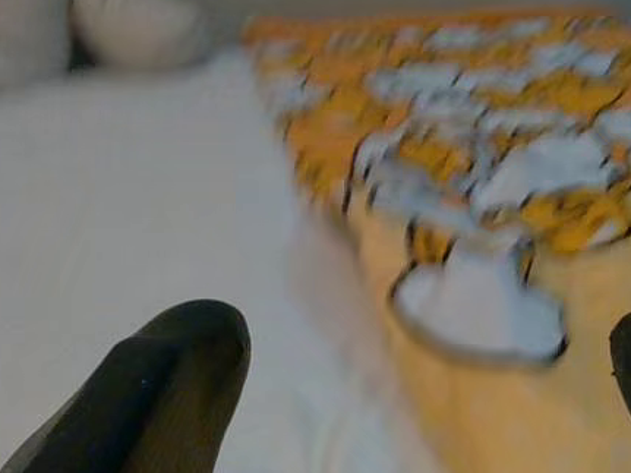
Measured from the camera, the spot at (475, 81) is 91.7 centimeters away.
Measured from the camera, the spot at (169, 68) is 105.6 centimeters away.
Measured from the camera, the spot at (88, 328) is 48.1 centimeters away.
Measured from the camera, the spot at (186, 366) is 7.8 centimeters away.
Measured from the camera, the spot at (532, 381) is 32.0 centimeters away.
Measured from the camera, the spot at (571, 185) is 59.1 centimeters away.
